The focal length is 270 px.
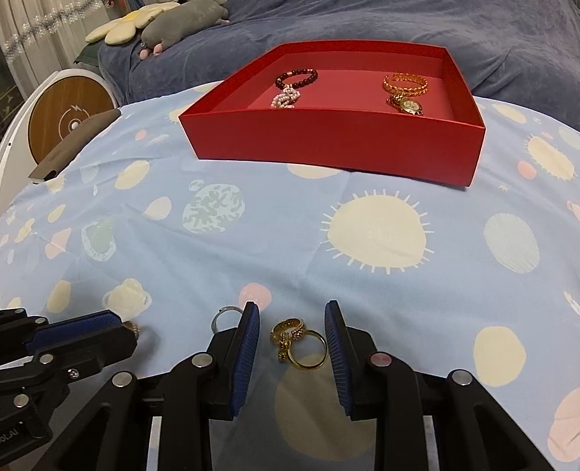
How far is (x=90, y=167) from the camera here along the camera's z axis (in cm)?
29.7

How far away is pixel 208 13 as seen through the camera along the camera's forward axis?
883mm

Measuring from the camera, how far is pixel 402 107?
22.8cm

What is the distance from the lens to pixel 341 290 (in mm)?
139

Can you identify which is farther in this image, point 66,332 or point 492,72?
point 492,72

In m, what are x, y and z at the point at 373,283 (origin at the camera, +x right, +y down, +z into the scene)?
(0.044, 0.026, 0.138)

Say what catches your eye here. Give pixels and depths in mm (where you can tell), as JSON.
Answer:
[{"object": "blue blanket-covered sofa", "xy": [379, 3]}, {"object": "cloth-covered round table", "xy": [379, 233], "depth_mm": 158}]

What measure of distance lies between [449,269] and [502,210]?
0.238 ft

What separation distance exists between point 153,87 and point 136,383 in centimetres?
115.5

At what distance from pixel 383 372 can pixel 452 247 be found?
10.5 cm

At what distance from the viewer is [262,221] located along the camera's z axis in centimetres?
18.0

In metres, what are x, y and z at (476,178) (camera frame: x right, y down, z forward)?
(0.143, -0.044, 0.171)

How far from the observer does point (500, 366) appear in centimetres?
9.4

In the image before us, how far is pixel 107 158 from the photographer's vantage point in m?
0.306

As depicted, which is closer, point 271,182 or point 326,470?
point 326,470

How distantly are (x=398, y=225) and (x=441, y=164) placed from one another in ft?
0.178

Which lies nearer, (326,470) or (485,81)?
(326,470)

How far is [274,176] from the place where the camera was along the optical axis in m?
0.207
